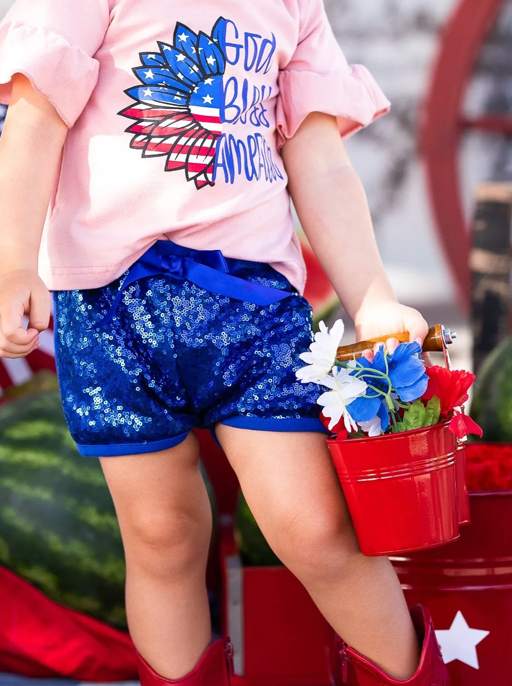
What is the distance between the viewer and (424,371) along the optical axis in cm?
182

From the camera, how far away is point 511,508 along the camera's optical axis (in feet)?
6.88

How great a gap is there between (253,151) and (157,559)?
0.70 metres

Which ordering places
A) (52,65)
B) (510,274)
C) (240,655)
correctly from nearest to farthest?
(52,65), (240,655), (510,274)

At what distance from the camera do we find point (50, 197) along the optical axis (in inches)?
76.5

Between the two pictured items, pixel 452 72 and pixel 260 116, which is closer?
pixel 260 116

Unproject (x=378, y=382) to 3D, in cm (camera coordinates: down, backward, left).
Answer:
(6, -185, -19)

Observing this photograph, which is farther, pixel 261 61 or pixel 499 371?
pixel 499 371

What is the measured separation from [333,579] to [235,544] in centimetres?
73

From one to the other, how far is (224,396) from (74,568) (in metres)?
0.80

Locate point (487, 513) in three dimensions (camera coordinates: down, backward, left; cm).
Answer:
(29, -210, -40)

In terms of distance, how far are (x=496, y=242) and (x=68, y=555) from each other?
63.6 inches

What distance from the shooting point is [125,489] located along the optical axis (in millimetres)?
1998

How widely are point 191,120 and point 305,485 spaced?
60cm

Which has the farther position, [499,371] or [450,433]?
[499,371]

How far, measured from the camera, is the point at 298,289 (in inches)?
81.1

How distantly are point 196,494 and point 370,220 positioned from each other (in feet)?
1.90

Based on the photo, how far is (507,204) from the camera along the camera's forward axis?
3.48m

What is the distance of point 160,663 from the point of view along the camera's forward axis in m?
2.07

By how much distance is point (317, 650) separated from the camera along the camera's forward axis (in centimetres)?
249

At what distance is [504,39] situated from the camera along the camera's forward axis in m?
3.88

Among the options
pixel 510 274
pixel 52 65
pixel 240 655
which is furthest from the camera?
pixel 510 274

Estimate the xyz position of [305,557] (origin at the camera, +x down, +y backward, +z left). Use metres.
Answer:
(0.33, -1.91, -0.08)
